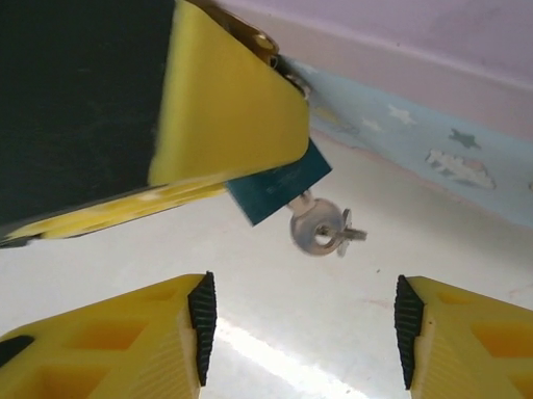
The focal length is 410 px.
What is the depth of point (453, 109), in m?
0.074
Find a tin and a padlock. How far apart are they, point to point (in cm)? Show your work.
Tin: at (468, 25), depth ≈ 6.2 cm
Padlock: at (281, 188), depth ≈ 10.0 cm
Gap across the image ≈ 4.2 cm
Depth gap = 10.0 − 6.2 = 3.8 cm
Distance = √(gap across the image² + depth gap²) = √(4.2² + 3.8²) = 5.7 cm
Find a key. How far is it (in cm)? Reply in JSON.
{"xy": [321, 227], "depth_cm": 10.7}
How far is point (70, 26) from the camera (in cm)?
6.9
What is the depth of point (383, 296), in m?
0.169
